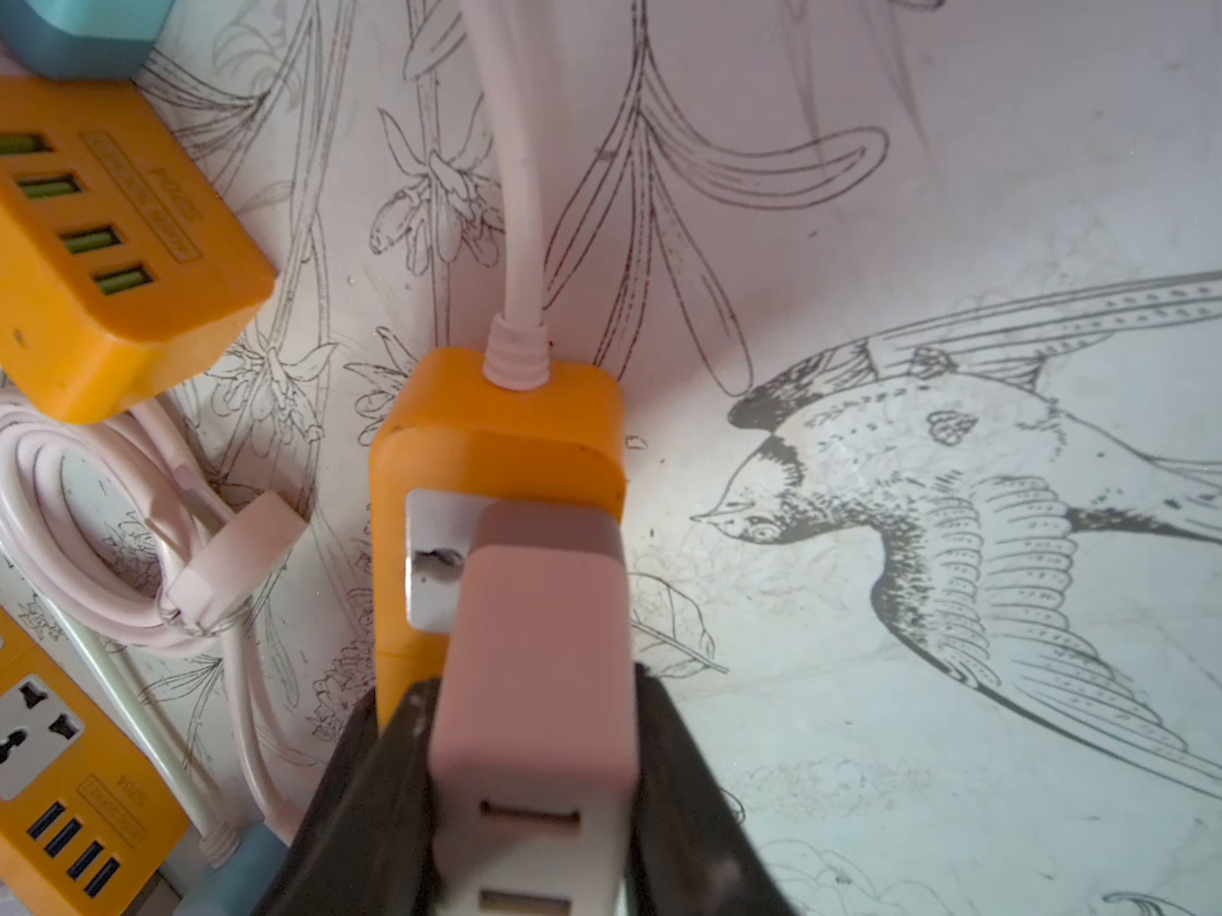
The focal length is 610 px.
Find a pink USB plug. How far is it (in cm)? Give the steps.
Location: (536, 750)
Edge pixels: (437, 711), (636, 711)
Size in pixels = 636 − 437 = 199 px
Real size ≈ 2.4 cm
Distance from the camera = focal length × real size / size in pixels = 610 × 2.4 / 199 = 7.4 cm
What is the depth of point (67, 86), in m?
0.135
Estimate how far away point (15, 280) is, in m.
0.117
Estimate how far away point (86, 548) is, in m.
0.228
